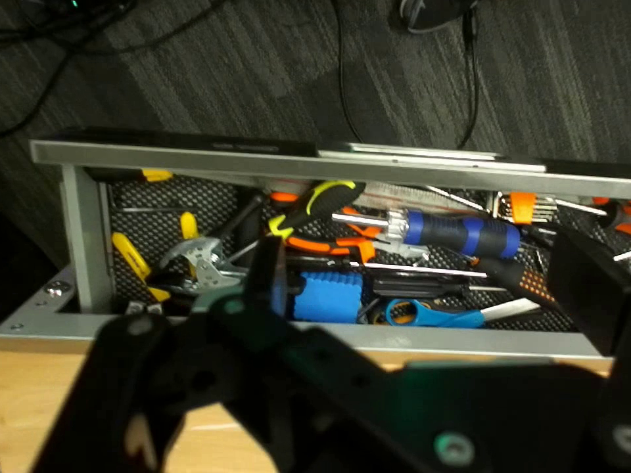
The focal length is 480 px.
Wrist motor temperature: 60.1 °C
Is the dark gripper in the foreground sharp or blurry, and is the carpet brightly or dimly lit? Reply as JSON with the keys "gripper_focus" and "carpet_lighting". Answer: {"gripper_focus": "blurry", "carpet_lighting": "dim"}
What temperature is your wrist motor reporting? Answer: My wrist motor is reporting 60.1 °C.
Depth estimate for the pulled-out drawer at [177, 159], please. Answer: 45.3 centimetres
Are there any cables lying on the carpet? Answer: Yes, there are dark cables.
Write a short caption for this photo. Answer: An open drawer full of assorted hand tools, seen from above past a dark gripper.
